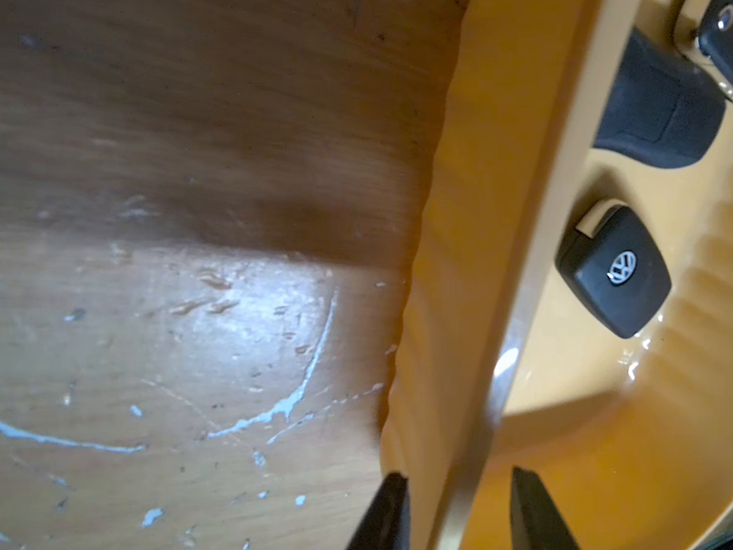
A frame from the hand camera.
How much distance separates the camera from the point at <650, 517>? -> 17cm
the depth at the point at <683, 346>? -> 18cm
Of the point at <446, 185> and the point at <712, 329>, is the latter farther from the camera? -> yep
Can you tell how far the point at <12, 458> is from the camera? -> 13cm
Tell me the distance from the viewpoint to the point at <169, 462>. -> 14cm
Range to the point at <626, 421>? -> 20cm
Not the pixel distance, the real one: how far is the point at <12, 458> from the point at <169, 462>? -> 4cm
